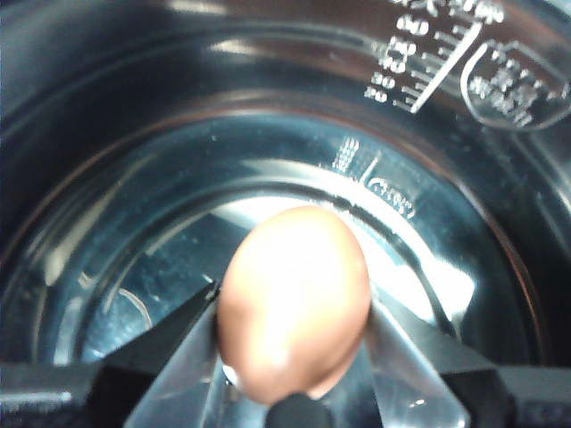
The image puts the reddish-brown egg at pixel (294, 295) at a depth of 4.0 inches.
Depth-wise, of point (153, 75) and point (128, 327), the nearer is point (153, 75).
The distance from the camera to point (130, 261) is 6.5 inches.
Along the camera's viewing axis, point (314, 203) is 6.8 inches out.
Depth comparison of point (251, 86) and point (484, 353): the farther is point (251, 86).
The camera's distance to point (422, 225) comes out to 6.2 inches.
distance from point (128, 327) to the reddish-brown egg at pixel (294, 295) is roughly 3.6 inches
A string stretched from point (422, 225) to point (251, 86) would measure 3.3 inches.
